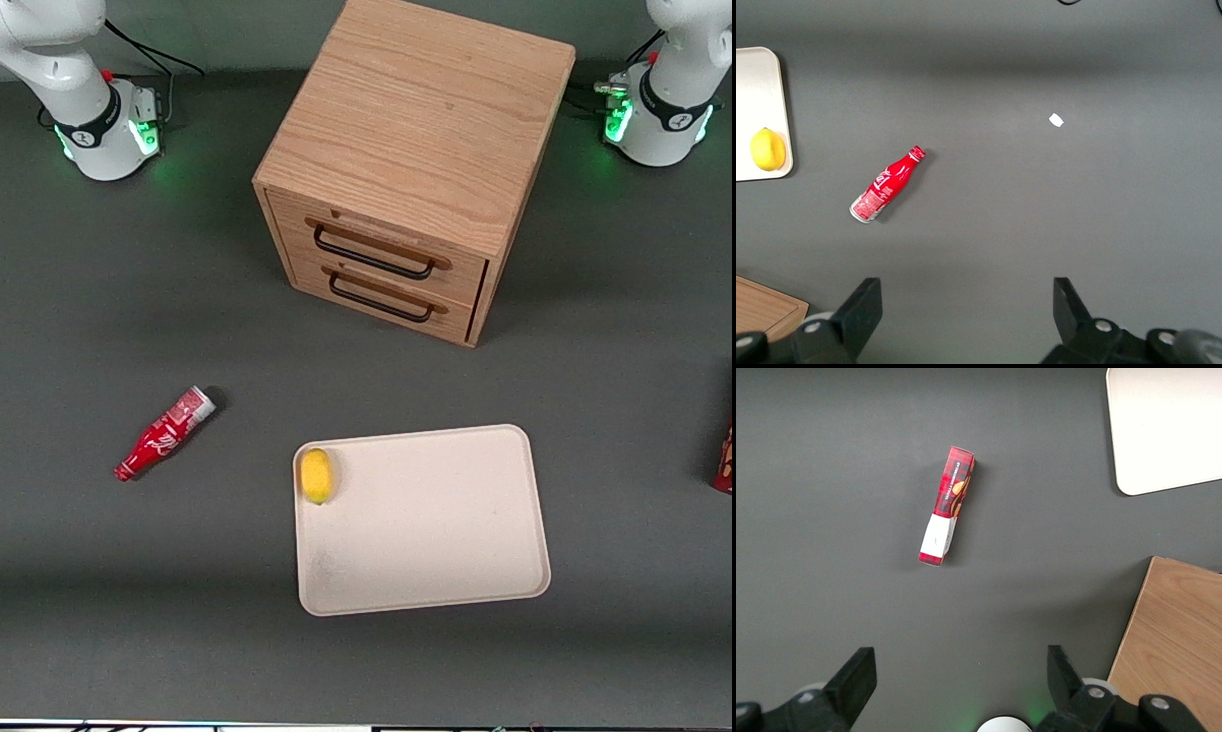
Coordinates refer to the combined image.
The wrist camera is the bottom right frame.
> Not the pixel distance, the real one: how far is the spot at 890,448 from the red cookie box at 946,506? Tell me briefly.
About 19.7 cm apart.
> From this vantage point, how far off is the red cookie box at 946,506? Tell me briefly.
The depth is 51.1 cm.
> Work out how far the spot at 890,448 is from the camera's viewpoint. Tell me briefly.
It's roughly 59.2 cm from the lens.
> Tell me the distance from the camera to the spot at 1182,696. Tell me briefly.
Approximately 48.3 cm.
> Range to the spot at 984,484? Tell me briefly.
60.8 cm.
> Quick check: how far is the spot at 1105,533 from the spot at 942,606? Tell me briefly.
Approximately 38.9 cm.
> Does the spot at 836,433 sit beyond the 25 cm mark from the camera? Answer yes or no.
yes
